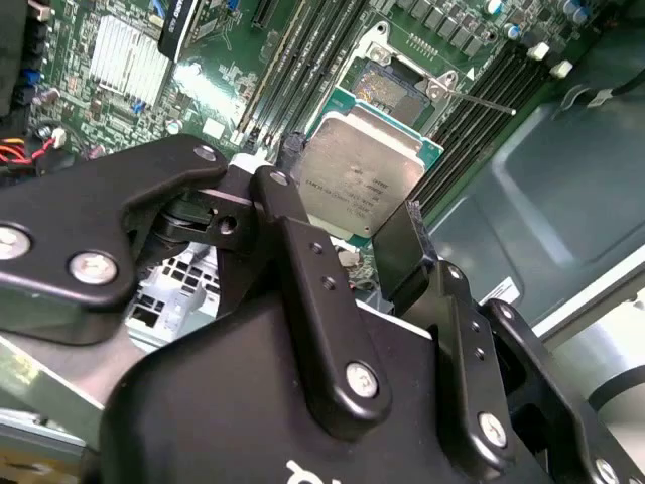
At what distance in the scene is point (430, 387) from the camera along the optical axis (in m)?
0.083

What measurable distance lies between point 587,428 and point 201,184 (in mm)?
108

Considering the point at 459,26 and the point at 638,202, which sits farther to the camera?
the point at 459,26

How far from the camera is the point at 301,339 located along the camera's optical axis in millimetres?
71

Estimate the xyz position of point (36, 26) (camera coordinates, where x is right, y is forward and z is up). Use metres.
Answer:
(-0.177, 0.246, 0.133)

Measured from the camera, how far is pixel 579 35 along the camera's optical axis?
246 mm

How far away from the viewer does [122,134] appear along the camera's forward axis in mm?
294

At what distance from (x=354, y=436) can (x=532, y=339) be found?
0.260 ft

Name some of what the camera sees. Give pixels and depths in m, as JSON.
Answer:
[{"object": "cpu", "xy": [363, 176], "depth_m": 0.145}, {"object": "thin locking lever", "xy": [483, 101], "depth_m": 0.267}]

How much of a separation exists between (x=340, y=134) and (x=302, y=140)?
0.014 meters

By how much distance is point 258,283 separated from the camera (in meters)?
0.095

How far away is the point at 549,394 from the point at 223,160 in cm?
10.4

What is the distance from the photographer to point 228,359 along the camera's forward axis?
64mm

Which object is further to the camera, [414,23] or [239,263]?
[414,23]

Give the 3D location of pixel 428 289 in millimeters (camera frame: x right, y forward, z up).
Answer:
(33, 121, -15)

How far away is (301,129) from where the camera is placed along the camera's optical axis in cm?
28.5

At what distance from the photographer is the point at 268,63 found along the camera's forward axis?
26.1 centimetres

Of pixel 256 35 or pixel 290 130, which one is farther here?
pixel 290 130
